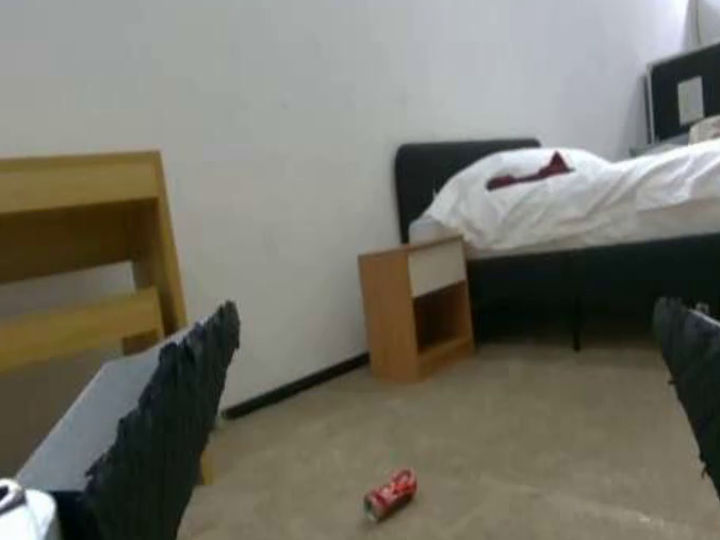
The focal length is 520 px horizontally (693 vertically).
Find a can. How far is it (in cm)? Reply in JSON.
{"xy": [390, 494], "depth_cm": 125.7}
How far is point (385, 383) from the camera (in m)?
2.374
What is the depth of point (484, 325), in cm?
278.6
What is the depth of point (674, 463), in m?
1.228
